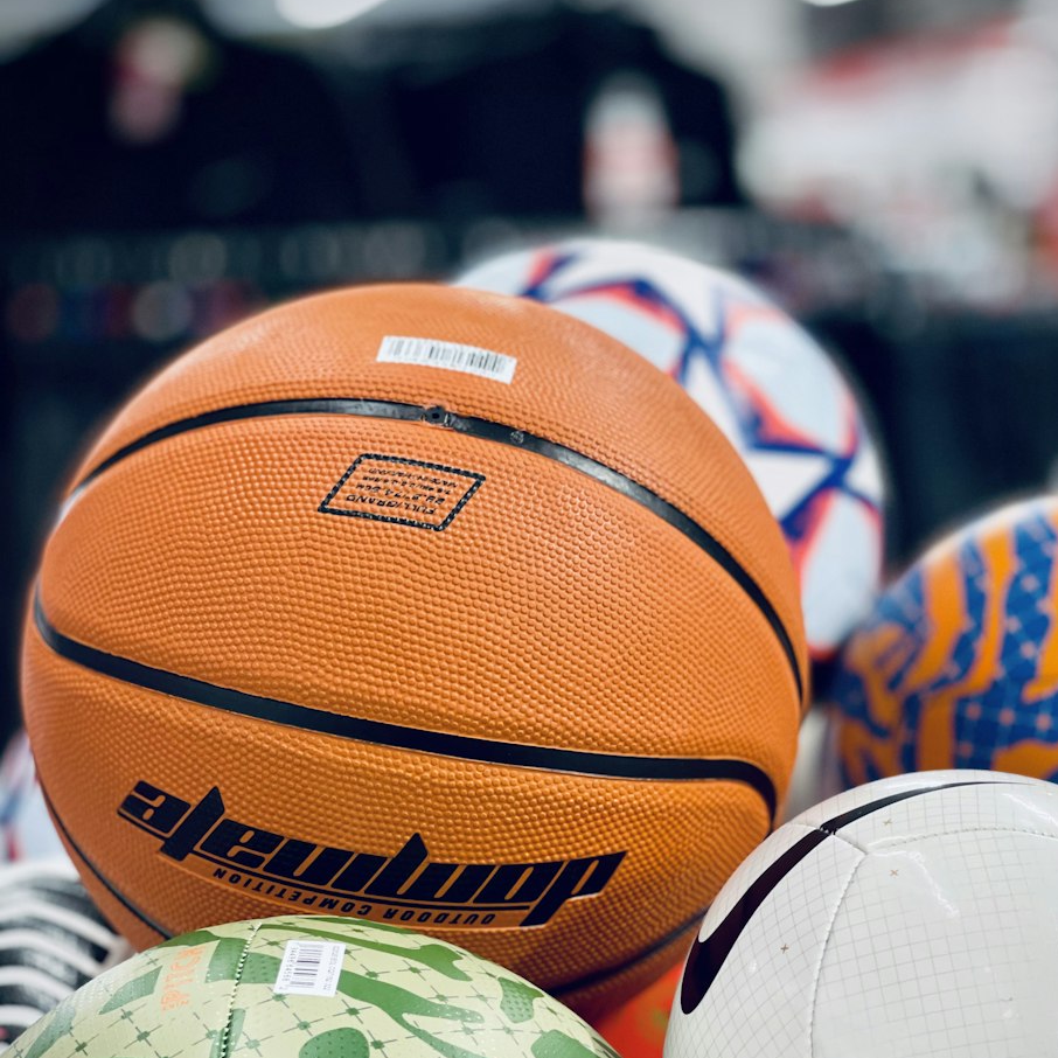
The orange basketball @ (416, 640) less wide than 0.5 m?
Yes.
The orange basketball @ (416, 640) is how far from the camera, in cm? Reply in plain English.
In camera coordinates, the orange basketball @ (416, 640) has a depth of 67.1 cm.
